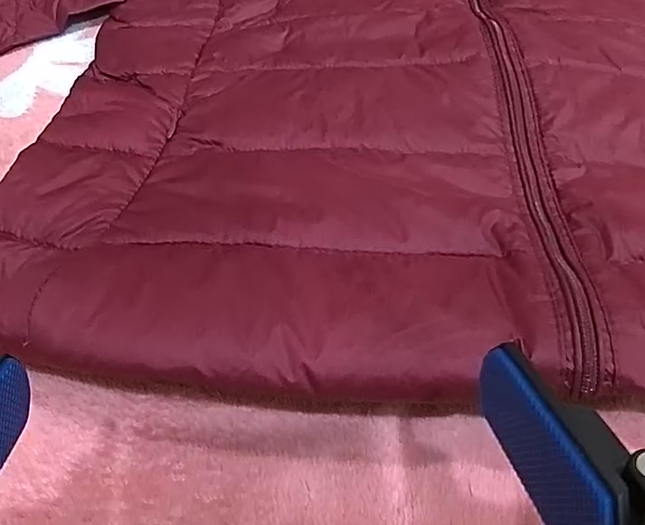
**I want to know how far pixel column 494, row 122 is from the camera. A rough figure will do.**
0.25 m.

**what is distance between pixel column 186, row 61 and pixel column 618, row 444
A rough figure will do.**
0.29 m.

**What's the straight distance from pixel column 188, row 224 over to pixel column 626, row 300? A rough figure will do.**
0.17 m.

**In this picture, how far from the camera is pixel column 260, row 334? A rough figure will do.**
0.17 m.

**In terms of distance to the camera, which is greater: pixel column 186, row 61 or pixel column 239, row 480?**
Pixel column 186, row 61.

